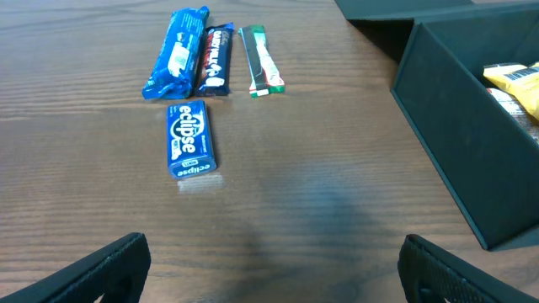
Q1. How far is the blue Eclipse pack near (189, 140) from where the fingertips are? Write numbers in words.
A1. Seventeen centimetres.

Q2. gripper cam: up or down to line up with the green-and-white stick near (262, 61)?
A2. Up.

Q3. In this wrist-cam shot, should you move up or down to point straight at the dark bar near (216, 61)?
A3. Up.

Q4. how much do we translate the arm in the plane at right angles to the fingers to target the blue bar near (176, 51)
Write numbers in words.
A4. Ten centimetres left, four centimetres up.

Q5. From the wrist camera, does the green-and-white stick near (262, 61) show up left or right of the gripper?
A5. Left.

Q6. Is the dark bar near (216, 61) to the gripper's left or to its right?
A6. Left.

